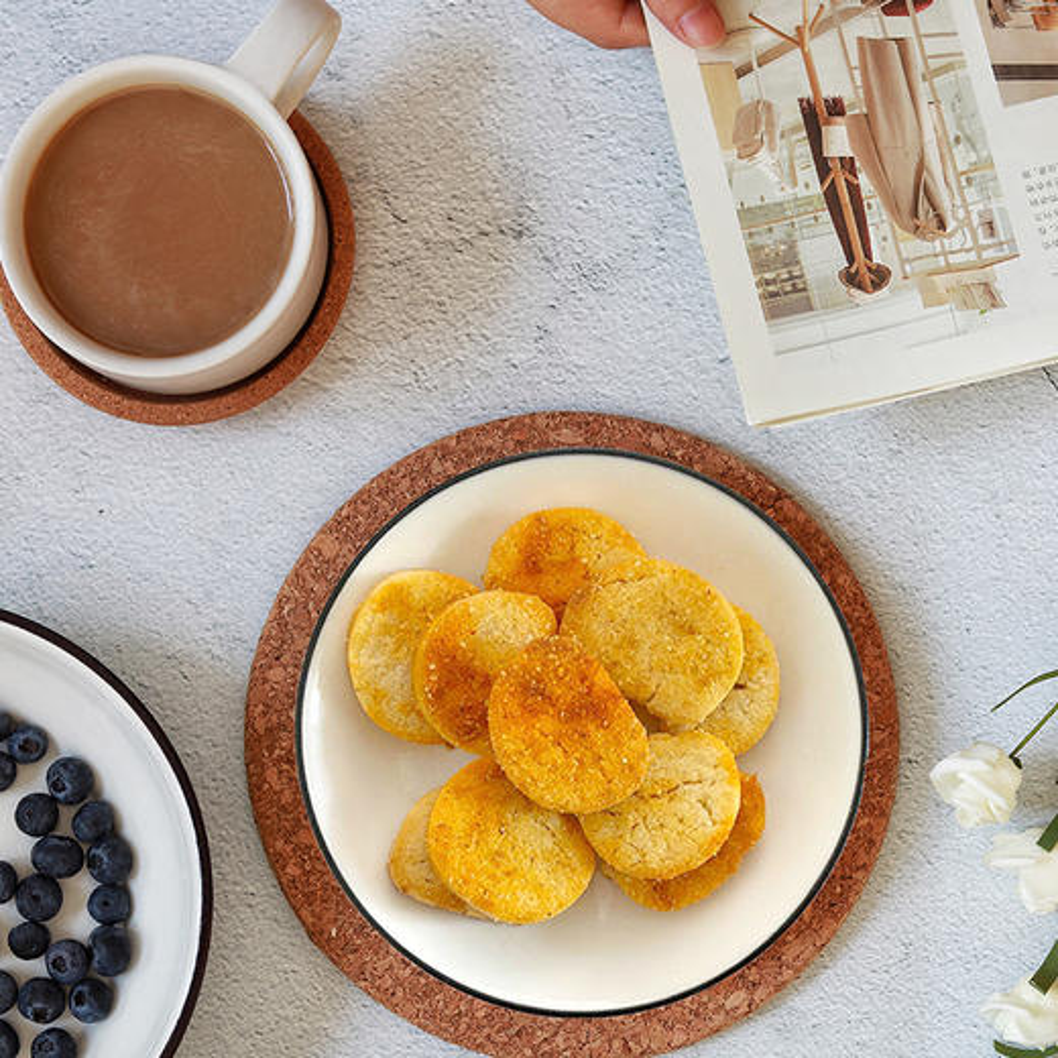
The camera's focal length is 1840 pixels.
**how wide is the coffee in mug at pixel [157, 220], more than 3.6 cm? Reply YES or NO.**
YES

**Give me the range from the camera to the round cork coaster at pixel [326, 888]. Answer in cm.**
53.4 cm

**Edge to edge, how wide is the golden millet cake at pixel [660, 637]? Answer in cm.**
4.8 cm

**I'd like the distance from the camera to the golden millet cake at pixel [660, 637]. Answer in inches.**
19.8 in

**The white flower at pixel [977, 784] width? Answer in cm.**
2.5 cm

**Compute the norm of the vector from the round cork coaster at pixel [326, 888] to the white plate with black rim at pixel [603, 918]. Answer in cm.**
8.1 cm

